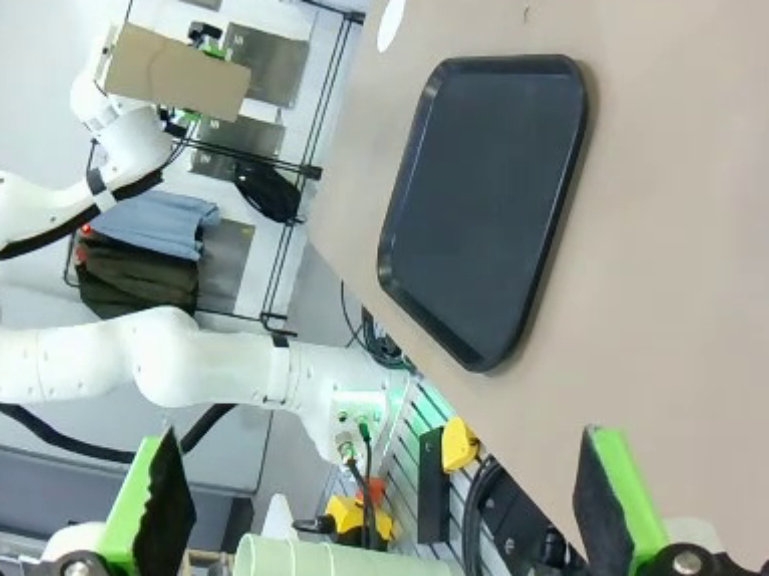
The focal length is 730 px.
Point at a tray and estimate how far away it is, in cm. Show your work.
Pixel: (494, 207)
Opposite edges: (439, 343), (522, 56)
Span in the image = √((522 - 439)² + (343 - 56)²) = 299 px
Real span ≈ 26.5 cm
Distance from the camera = focal length · real span / span in the image = 730 · 26.5 / 299 = 64.7 cm
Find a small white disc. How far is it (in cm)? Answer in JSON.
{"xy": [388, 19], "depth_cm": 104.5}
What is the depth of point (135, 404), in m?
4.365
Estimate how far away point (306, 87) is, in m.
4.430
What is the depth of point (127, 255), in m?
4.078
